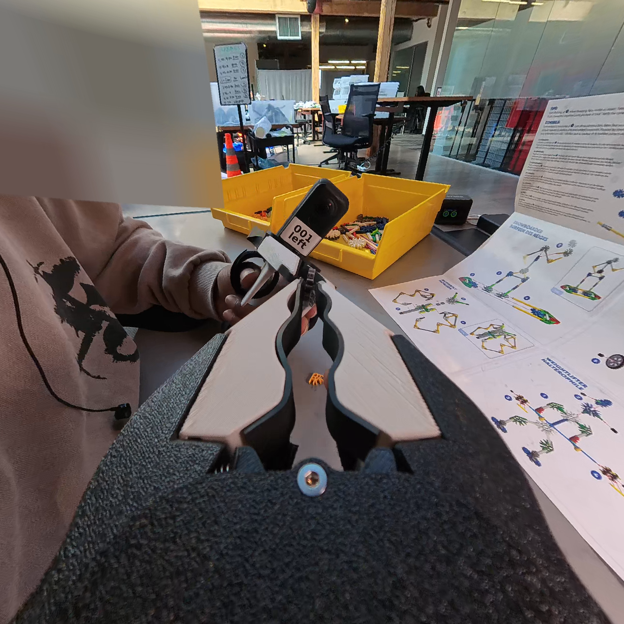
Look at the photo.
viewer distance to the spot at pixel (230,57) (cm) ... 176.1
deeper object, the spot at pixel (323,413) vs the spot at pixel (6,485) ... spot at pixel (323,413)
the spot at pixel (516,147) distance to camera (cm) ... 391.1
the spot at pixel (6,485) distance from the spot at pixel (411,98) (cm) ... 353.5
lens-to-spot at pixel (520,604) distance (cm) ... 3.8
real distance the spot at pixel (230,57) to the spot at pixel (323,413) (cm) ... 241.8
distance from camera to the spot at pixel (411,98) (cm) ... 262.3
